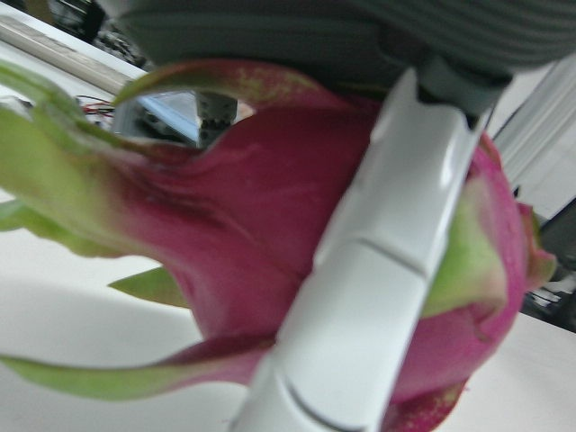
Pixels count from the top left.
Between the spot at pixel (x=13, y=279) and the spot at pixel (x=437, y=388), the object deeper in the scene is the spot at pixel (x=13, y=279).
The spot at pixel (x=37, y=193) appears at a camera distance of 10.1 centimetres.
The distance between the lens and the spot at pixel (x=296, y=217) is 9.3 centimetres.
